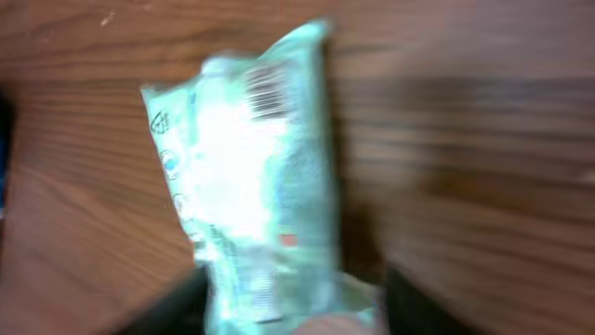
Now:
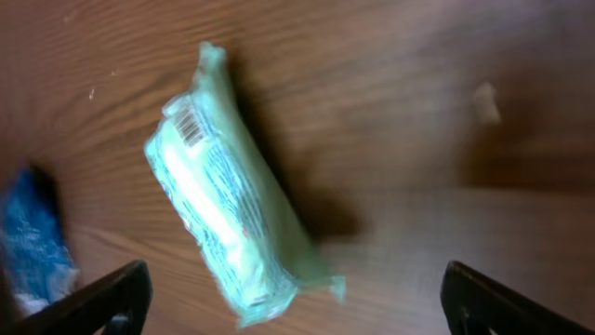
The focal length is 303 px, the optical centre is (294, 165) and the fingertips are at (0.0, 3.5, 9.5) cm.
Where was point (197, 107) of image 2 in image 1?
[280, 80]
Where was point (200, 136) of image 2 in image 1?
[279, 114]
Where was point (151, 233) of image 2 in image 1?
[130, 203]
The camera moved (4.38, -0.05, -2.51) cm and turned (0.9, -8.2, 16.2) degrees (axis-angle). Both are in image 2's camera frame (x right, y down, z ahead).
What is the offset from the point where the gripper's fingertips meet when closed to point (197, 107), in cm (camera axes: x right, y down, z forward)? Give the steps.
Same point in image 1: (280, 80)
Lens distortion: small
With the camera's turn undone = (280, 80) rotated by (-0.9, 8.2, -16.2) degrees = (300, 86)
Shift in x = 300 − 197 = 103 px
Pixels from centre = 300 − 294 = 6 px
Depth = (focal length × move right − pixels from centre × move ahead) ÷ shift = (303 × 4.38 − 6 × (-2.51)) ÷ 103 = (1327.14 − (-15.06)) ÷ 103 = 1342.2 ÷ 103 = 13.0 cm
Right of the camera = (x − centre x) × depth ÷ focal length = (197 − 294) × 13.0 ÷ 303 = -4.2 cm
Down from the camera = (y − centre y) × depth ÷ focal length = (107 − 165) × 13.0 ÷ 303 = -2.5 cm
From the fingertips = (right, down, depth) − fingertips = (-4.2, -2.5, 13.0) − (0.0, 3.5, 9.5) = (-4.2, -6.0, 3.5) cm
If I closed now, would that point be between the fingertips? no
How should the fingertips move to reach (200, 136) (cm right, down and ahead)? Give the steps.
Same point in image 1: (279, 114)
Lens distortion: small
With the camera's turn undone = (279, 114) rotated by (-0.9, 8.2, -16.2) degrees = (309, 119)
Shift in x = 309 − 200 = 109 px
Pixels from centre = 309 − 294 = 15 px
Depth = (focal length × move right − pixels from centre × move ahead) ÷ shift = (303 × 4.38 − 15 × (-2.51)) ÷ 109 = (1327.14 − (-37.65)) ÷ 109 = 1364.79 ÷ 109 = 12.5 cm
Right of the camera = (x − centre x) × depth ÷ focal length = (200 − 294) × 12.5 ÷ 303 = -3.9 cm
Down from the camera = (y − centre y) × depth ÷ focal length = (136 − 165) × 12.5 ÷ 303 = -1.2 cm
From the fingertips = (right, down, depth) − fingertips = (-3.9, -1.2, 12.5) − (0.0, 3.5, 9.5) = (-3.9, -4.7, 3.0) cm
If I closed now, would that point be between the fingertips? no
